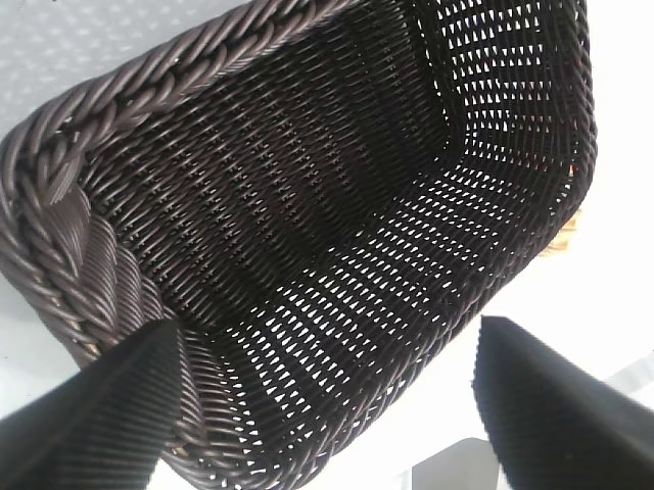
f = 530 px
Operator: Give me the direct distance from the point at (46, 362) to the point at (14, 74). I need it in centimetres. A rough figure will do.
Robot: That's roughly 15 cm.
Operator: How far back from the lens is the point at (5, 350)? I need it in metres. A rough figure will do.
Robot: 0.28 m.
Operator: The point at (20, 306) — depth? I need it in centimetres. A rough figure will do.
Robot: About 28 cm.
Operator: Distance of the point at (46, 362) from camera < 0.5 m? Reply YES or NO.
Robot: YES
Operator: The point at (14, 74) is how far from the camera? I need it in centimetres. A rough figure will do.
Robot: Estimated at 25 cm.
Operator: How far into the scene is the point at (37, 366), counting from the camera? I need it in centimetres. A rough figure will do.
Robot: The point at (37, 366) sits about 29 cm away.
